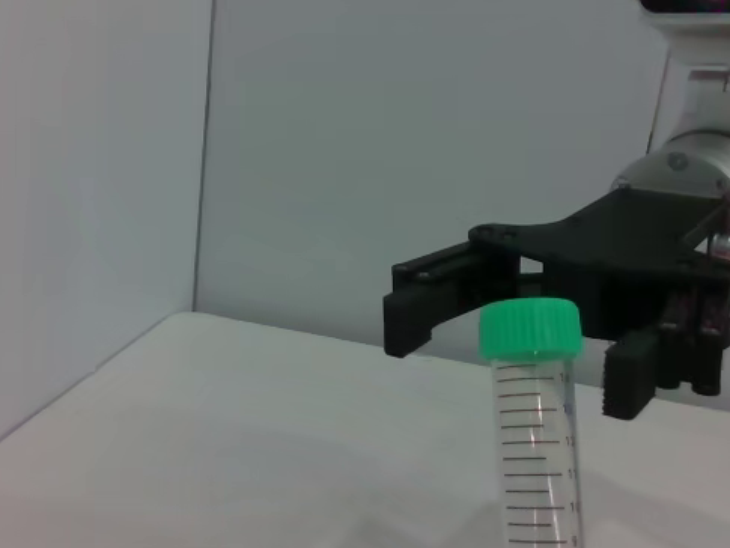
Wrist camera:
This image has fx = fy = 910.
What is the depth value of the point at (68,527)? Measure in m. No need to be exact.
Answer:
Roughly 0.51 meters.
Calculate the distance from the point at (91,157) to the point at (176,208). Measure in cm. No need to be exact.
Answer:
Roughly 17 centimeters.
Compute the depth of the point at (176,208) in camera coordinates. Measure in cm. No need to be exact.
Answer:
Roughly 79 centimeters.
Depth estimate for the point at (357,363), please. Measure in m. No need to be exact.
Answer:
Roughly 0.80 meters.
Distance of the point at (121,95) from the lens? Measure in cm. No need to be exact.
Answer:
Roughly 65 centimeters.
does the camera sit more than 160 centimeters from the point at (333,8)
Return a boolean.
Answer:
False
